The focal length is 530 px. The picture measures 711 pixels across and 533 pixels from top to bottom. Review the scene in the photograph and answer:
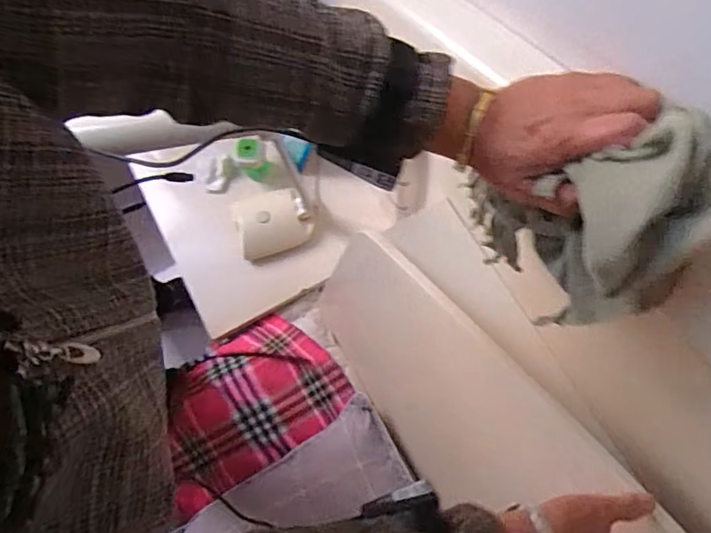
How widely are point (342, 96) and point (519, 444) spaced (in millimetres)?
631

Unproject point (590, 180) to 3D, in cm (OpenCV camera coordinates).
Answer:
(13.9, -5.1, 31.6)

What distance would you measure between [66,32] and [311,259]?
0.639 meters

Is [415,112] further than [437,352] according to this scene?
No

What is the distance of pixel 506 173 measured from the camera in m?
0.350

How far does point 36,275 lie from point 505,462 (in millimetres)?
698

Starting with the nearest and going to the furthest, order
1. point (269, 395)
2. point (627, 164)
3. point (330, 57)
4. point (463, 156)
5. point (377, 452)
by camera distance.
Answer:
point (627, 164), point (330, 57), point (463, 156), point (377, 452), point (269, 395)

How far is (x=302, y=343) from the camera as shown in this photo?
85.4cm

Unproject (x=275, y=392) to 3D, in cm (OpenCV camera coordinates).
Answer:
(-12.5, 19.9, 84.1)

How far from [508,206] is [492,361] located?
0.480 meters

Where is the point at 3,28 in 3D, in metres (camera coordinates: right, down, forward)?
(-0.166, -0.112, 0.253)

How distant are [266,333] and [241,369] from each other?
0.070 meters

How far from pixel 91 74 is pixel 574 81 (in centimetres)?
28.6

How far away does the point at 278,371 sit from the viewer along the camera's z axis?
2.779 feet

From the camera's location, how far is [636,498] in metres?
0.450

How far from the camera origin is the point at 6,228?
25.1 centimetres

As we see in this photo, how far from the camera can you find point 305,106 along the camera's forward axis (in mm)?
340

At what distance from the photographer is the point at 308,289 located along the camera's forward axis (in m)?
0.900

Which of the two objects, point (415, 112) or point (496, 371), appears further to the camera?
point (496, 371)

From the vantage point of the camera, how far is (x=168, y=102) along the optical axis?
326 millimetres

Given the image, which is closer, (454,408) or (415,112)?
(415,112)

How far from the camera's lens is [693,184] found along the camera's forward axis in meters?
0.269

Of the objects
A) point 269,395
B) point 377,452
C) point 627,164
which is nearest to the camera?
point 627,164
